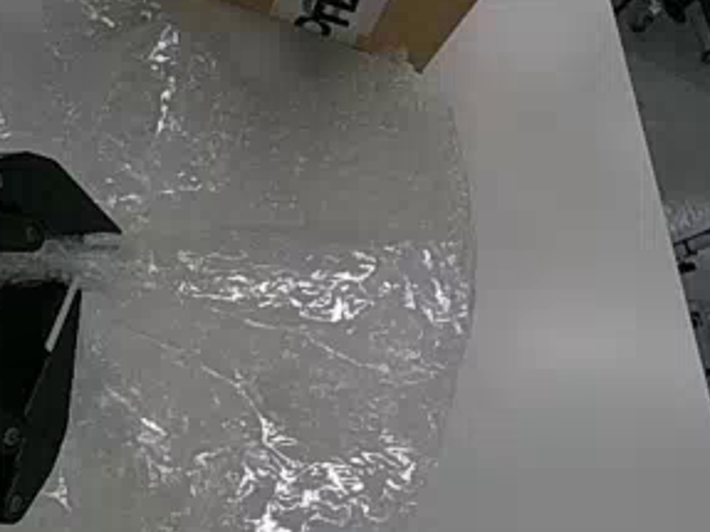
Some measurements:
**Question:** Depth estimate for the surface at (639, 16), please. Give it in centimeters.
**Answer:** 268.6

**Question:** Find the depth of the surface at (528, 367). Give it in centimeters.
**Answer:** 33.6

**Question:** Between the surface at (377, 87) and the surface at (503, 498), which is nearer the lens?
**Answer:** surface at (503, 498)

**Question:** What's the camera's distance to the surface at (513, 251)? Give it in centimeters.
**Answer:** 36.5

**Question:** How far back from the lens is the surface at (523, 394)? Give it in centimeters.
**Answer:** 32.7

**Question:** What distance is the surface at (58, 8) from the camera at? Give it in centimeters.
**Answer:** 27.9

**Question:** How long would a straight line from the surface at (513, 251) to the surface at (377, 87) be? Give it in centimeters.
**Answer:** 14.2

